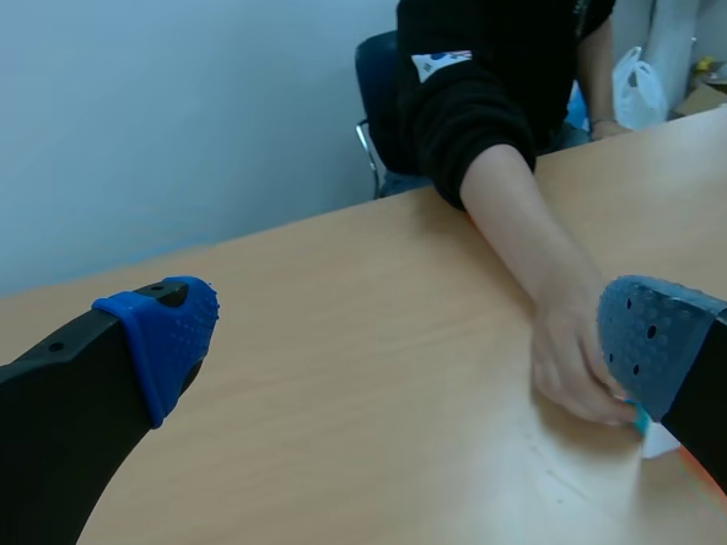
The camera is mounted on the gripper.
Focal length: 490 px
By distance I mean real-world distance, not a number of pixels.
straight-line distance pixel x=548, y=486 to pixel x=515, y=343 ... 13.0 cm
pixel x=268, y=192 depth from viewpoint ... 103.8 cm
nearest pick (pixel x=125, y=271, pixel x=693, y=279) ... pixel x=693, y=279
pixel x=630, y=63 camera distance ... 173.3 cm
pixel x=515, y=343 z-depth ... 42.1 cm
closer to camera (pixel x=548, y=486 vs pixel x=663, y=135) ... pixel x=548, y=486
